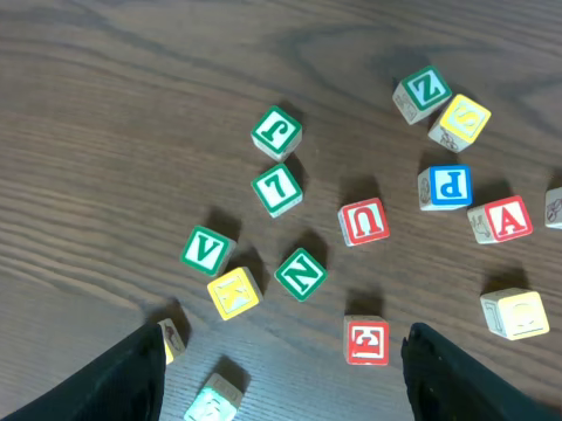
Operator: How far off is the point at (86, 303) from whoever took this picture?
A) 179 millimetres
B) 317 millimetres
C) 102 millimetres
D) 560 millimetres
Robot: B) 317 millimetres
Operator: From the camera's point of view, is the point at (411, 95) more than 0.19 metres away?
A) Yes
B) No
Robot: A) Yes
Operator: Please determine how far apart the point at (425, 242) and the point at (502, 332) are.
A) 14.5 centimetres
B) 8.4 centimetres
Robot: B) 8.4 centimetres
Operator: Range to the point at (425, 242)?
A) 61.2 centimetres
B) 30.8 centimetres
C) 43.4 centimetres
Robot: B) 30.8 centimetres
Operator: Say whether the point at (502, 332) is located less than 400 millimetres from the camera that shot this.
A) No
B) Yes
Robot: B) Yes
